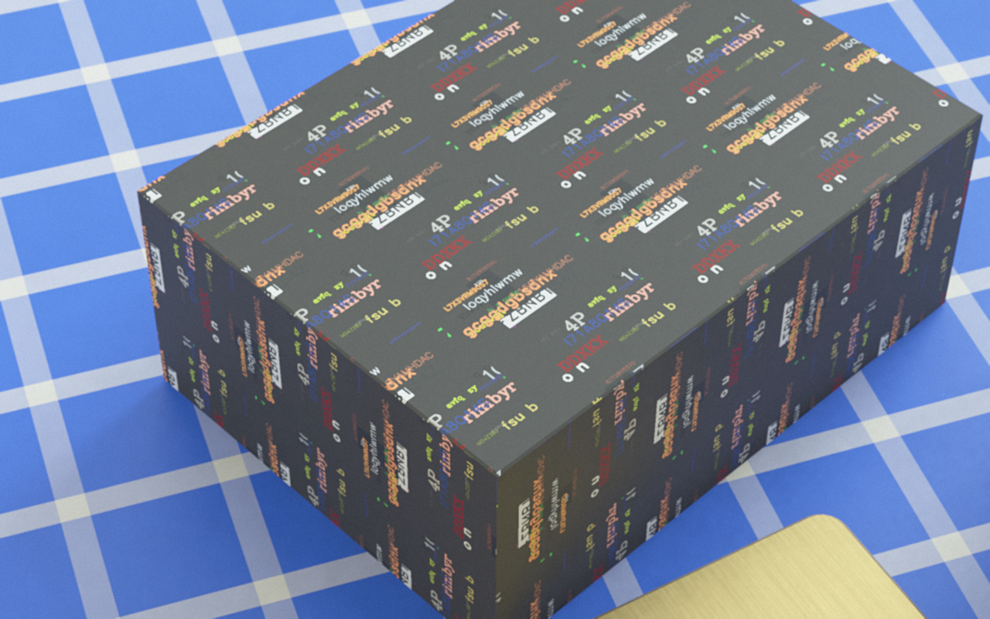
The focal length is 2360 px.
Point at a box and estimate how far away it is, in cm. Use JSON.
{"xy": [552, 273], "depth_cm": 73.8}
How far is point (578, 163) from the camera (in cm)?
77.3
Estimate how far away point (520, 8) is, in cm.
82.9
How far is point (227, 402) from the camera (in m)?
0.798
